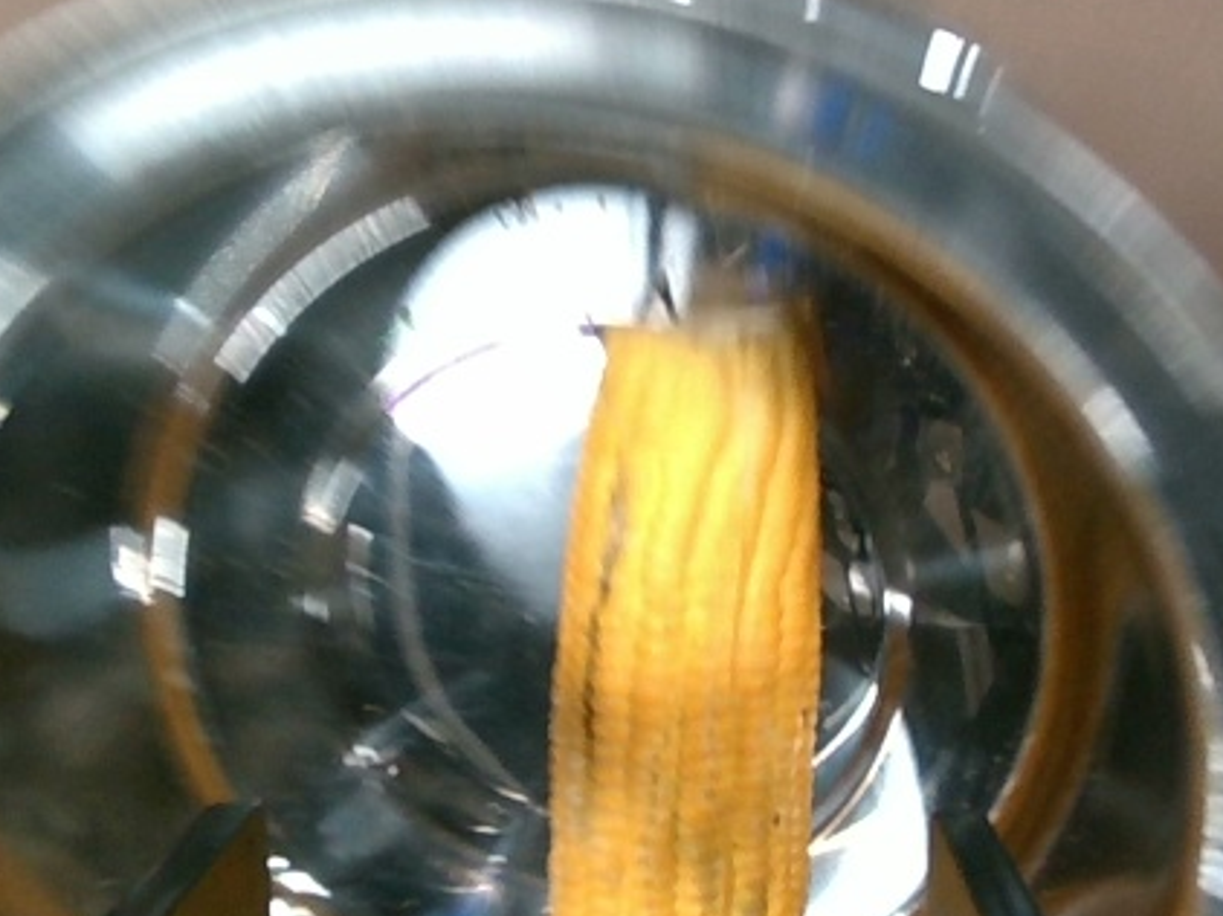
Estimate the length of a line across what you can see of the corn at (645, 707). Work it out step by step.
Physical size ≈ 4.4 cm
Opposite edges: (550, 703), (817, 715)
Apparent size = sqrt((817 - 550)^2 + (715 - 703)^2) = 267 px
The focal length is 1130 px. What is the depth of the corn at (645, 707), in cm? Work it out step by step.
Depth = focal length * physical size / apparent size = 1130 * 4.4 / 267 = 18.6 cm
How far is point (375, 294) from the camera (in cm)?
24.0
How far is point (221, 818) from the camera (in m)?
0.140
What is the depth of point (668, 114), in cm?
15.0
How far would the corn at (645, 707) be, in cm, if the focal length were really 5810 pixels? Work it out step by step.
Depth = focal length * physical size / apparent size = 5810 * 4.4 / 267 = 95.7 cm
